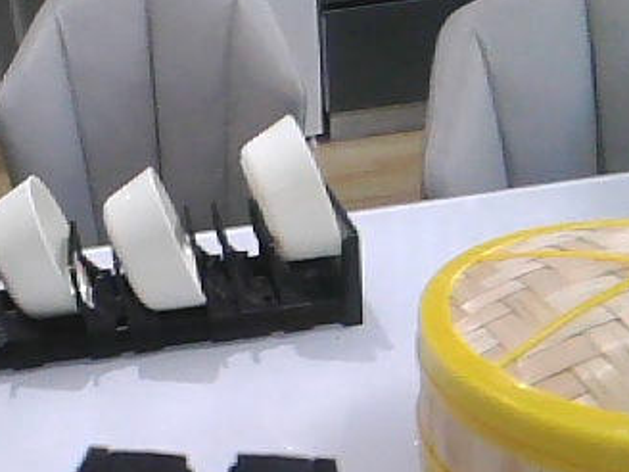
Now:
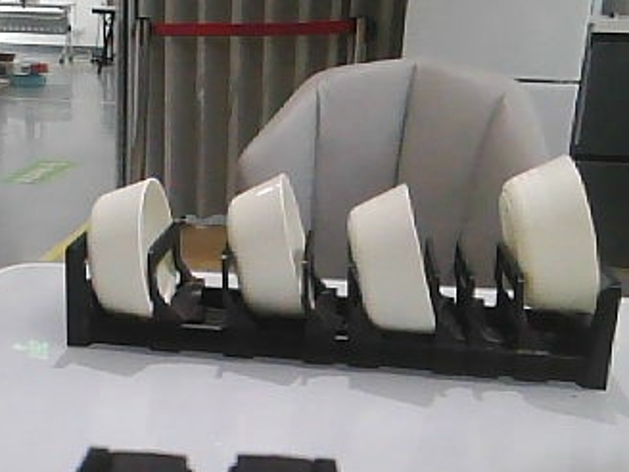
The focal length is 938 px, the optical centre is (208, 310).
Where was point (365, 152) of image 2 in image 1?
[118, 70]
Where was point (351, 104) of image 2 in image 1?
[94, 23]
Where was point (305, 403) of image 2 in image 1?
[100, 409]
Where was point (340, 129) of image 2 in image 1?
[88, 51]
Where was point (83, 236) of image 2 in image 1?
out of view
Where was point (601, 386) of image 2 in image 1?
[358, 321]
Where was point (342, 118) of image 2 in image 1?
[87, 40]
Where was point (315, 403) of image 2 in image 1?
[109, 406]
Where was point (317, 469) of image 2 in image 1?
on the gripper
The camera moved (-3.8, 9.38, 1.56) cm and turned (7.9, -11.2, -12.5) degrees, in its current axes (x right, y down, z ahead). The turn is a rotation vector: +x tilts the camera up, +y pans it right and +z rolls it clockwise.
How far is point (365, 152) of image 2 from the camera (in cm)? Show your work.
In image 1: (118, 70)
Lens distortion: small
Without the rotation = (118, 70) rotated by (-7.9, 11.2, 12.5) degrees = (340, 209)
Disparity in y = 209 - 152 = 57 px
Pixels from centre = 209 - 310 = -101 px
Depth = (focal length · move down - pixels from centre · move ahead) / disparity = (938 · 9.38 - (-101) · 1.56) / 57 = (8798.44 - (-157.56)) / 57 = 8956 / 57 = 157.1 cm
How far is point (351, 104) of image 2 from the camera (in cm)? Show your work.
In image 1: (94, 23)
Lens distortion: small
Without the rotation = (94, 23) rotated by (-7.9, 11.2, 12.5) degrees = (327, 161)
Disparity in y = 161 - 104 = 57 px
Pixels from centre = 161 - 310 = -149 px
Depth = (focal length · move down - pixels from centre · move ahead) / disparity = (938 · 9.38 - (-149) · 1.56) / 57 = (8798.44 - (-232.44)) / 57 = 9030.88 / 57 = 158.4 cm
